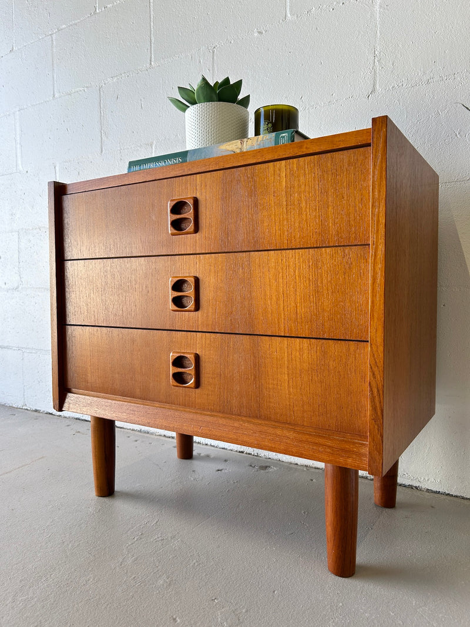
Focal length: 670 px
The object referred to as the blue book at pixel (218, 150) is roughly 30.4cm long.
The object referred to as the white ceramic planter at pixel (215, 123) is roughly 11.8cm long.
